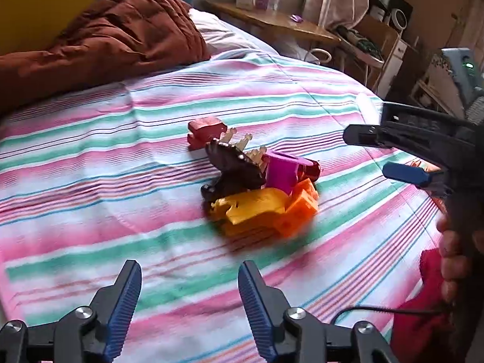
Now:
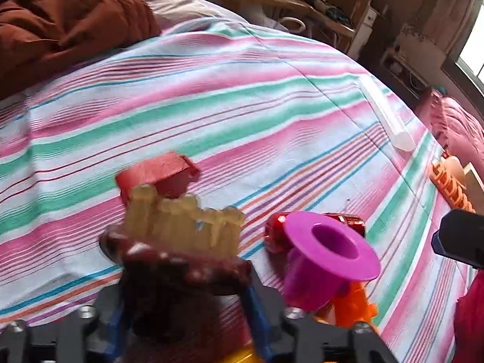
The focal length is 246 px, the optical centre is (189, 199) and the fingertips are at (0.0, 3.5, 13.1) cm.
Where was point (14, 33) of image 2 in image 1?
[118, 44]
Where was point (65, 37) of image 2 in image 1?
[149, 53]
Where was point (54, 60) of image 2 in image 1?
[143, 66]
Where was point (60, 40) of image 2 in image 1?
[146, 54]
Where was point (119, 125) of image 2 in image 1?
[185, 107]
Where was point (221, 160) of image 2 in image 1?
[240, 130]
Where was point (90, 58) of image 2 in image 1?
[165, 69]
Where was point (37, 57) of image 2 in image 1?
[132, 62]
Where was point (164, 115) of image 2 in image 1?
[210, 105]
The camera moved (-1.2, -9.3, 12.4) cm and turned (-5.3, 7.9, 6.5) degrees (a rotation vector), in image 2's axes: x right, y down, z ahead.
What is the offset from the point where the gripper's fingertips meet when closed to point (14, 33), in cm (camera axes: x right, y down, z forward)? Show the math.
Same point in image 1: (118, 44)
Lens distortion: too large to triangulate
Depth by eye ≈ 15.0 cm
Right of the camera ≈ -17.0 cm
Down from the camera ≈ -16.1 cm
From the fingertips = (right, down, depth) - fingertips = (-17.0, -16.1, 15.0) - (0.0, 3.5, 13.1) = (-17.0, -19.6, 1.9) cm
Between the fingers? no
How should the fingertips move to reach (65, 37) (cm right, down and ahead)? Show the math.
Same point in image 1: (149, 53)
Lens distortion: too large to triangulate
Depth by eye ≈ 19.2 cm
Right of the camera ≈ -13.1 cm
Down from the camera ≈ -17.0 cm
From the fingertips = (right, down, depth) - fingertips = (-13.1, -17.0, 19.2) - (0.0, 3.5, 13.1) = (-13.1, -20.5, 6.1) cm
Between the fingers? no
